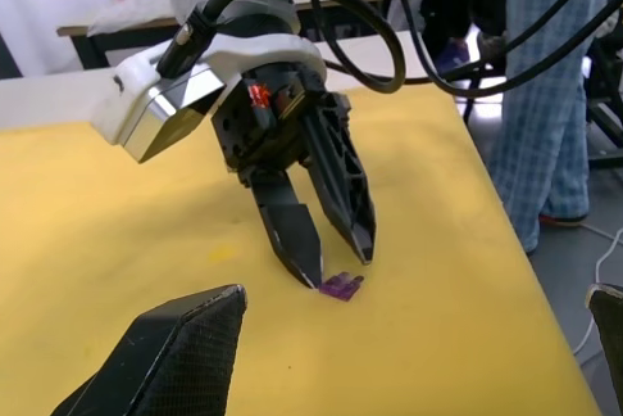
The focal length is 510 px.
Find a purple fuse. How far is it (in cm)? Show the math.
Pixel: (340, 285)
Edges: (327, 280), (357, 290)
Span in the image = sqrt((357 - 327)^2 + (290 - 280)^2) = 32 px
Physical span: about 1.7 cm
Distance from the camera = focal length * physical span / span in the image = 510 * 1.7 / 32 = 27.1 cm
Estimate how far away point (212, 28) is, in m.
0.20
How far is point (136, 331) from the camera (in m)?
0.07
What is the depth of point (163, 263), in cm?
29.3
